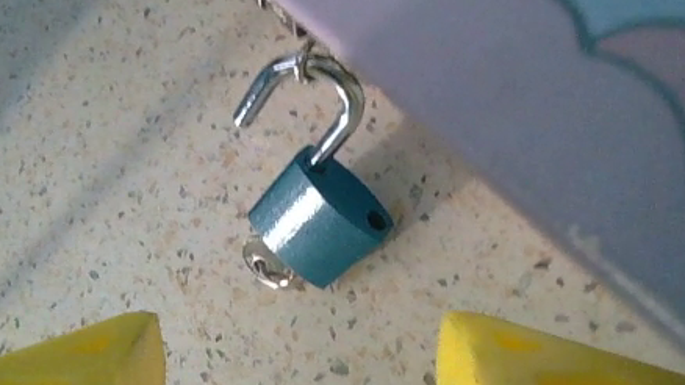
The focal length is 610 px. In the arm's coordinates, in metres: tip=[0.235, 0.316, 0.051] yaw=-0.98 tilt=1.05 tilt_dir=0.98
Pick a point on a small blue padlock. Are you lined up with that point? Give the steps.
Small blue padlock: pixel (319, 216)
Going straight down, the gripper lands at: (413, 363)
Offset right in the picture: about -0.007 m
Offset up in the picture: about 0.027 m
Picture right, in the arm's axes = (cos(yaw), sin(yaw)) = (cos(-0.98), sin(-0.98)) = (0.557, -0.830)
Picture up, in the arm's axes = (-sin(yaw), cos(yaw)) = (0.830, 0.557)
Move = offset right * picture right + offset up * picture up = -0.007 * (0.557, -0.830) + 0.027 * (0.830, 0.557) = (0.019, 0.021) m
New position = tip + move = (0.235, 0.316) + (0.019, 0.021) = (0.254, 0.337) m
Distance to move = sqrt(0.019^2 + 0.021^2) = 0.028 m
Lined up (within 0.02 m)? 0.028 >= 0.02, so no
